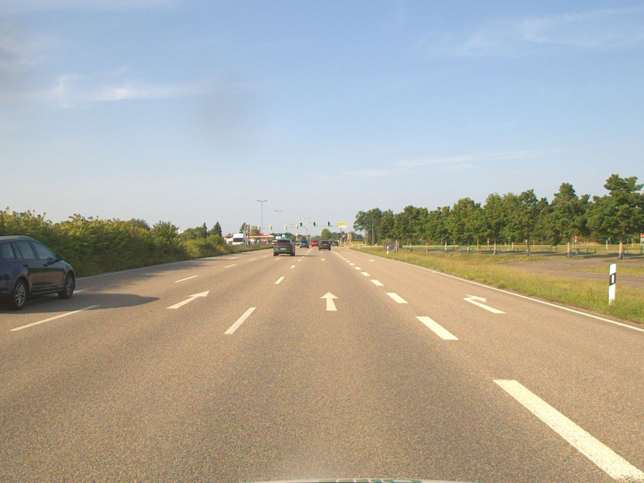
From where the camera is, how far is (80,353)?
874cm

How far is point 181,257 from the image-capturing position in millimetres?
43555

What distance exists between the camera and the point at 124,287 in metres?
20.3

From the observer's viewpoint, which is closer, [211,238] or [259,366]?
[259,366]

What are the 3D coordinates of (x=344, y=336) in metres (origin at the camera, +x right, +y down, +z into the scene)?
(0.37, 1.46, 10.46)

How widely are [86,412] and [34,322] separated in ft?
22.1

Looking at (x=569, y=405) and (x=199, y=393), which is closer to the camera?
(x=569, y=405)

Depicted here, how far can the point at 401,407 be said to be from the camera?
6039 millimetres

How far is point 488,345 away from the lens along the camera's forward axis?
31.4 feet

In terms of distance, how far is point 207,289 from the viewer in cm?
1953

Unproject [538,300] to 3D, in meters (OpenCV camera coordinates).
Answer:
(5.74, 1.49, 17.12)

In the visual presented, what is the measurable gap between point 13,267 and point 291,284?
10.4 meters

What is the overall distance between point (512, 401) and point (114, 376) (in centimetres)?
432

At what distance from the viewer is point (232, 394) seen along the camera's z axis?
21.2 feet

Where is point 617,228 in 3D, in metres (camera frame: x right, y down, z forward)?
(29.22, -1.20, 63.73)

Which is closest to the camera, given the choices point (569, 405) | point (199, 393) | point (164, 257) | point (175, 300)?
point (569, 405)

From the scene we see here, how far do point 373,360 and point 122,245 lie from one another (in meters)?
22.9

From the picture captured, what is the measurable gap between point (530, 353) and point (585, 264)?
185 feet

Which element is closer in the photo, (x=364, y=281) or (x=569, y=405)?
(x=569, y=405)

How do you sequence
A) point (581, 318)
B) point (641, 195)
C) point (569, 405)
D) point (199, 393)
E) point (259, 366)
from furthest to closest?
point (641, 195) → point (581, 318) → point (259, 366) → point (199, 393) → point (569, 405)

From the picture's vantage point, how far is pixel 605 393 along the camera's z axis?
6.65 metres

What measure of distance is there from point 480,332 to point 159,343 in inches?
207

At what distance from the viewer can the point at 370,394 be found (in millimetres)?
6561
